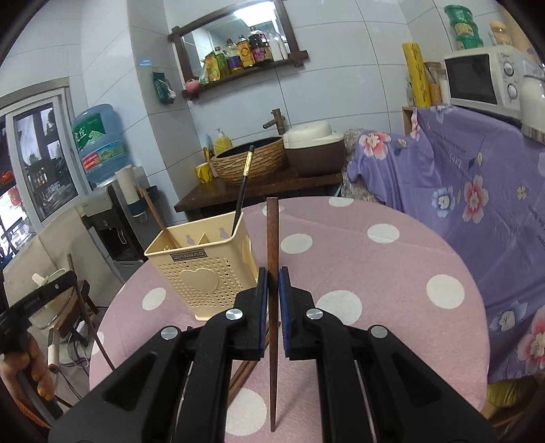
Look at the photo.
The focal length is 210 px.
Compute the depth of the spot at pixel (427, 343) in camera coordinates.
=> 176 millimeters
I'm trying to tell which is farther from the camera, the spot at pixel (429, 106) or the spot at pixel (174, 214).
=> The spot at pixel (174, 214)
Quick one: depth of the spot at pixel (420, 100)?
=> 723 millimeters
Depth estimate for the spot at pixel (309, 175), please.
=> 793 millimeters
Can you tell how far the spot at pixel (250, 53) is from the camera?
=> 855 millimeters
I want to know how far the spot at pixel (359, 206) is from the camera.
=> 511 millimeters
